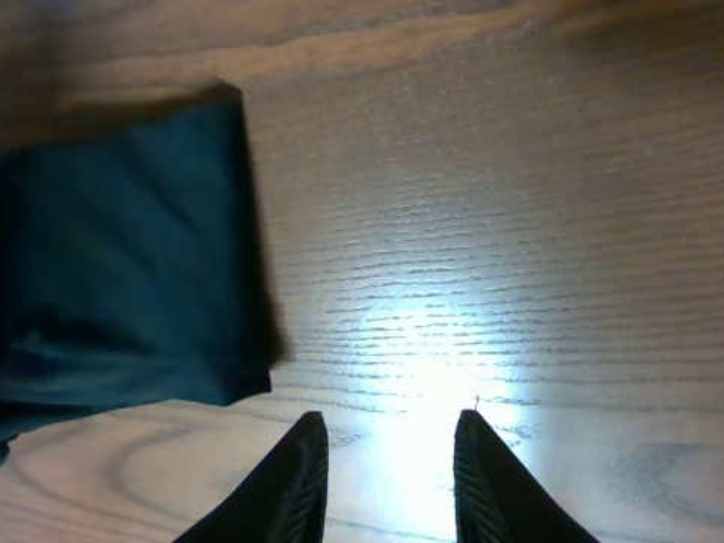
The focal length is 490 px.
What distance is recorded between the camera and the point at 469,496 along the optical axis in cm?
7.8

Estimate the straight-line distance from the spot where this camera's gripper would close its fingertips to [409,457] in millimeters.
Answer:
179

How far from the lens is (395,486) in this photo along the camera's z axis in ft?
0.880

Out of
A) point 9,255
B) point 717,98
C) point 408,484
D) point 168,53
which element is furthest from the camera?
point 9,255

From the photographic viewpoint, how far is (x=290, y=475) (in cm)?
6.8

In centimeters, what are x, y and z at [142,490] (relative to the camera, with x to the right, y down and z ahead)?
(-14.8, 14.9, 34.1)

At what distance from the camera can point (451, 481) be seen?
10.04 inches

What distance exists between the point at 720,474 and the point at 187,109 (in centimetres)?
30.1

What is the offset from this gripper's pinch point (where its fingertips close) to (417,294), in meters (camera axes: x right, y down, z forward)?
(0.021, -0.023, 0.138)

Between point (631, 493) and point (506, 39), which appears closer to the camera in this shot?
point (506, 39)

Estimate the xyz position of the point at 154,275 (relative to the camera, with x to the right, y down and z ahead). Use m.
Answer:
(-0.113, 0.002, 0.276)

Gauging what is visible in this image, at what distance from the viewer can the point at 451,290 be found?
0.227m

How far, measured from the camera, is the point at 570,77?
186mm

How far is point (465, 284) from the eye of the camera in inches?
8.80

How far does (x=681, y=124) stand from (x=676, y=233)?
42mm

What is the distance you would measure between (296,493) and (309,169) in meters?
0.185

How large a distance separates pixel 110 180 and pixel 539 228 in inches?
8.73

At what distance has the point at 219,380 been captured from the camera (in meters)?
0.267

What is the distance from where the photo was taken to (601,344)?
209 millimetres

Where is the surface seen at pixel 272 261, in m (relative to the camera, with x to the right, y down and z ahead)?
(-0.046, -0.005, 0.256)

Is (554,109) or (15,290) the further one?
(15,290)

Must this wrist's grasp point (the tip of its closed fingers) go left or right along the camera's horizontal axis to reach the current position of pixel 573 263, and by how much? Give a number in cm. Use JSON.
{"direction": "right", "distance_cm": 8.5}

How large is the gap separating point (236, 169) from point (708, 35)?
205mm

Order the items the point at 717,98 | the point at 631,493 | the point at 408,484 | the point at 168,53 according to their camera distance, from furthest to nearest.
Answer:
the point at 408,484
the point at 168,53
the point at 631,493
the point at 717,98

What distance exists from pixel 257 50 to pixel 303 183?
64mm

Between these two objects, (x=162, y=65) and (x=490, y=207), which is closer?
(x=490, y=207)

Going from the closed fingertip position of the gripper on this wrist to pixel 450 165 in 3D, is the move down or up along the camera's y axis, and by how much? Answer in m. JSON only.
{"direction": "up", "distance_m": 0.081}
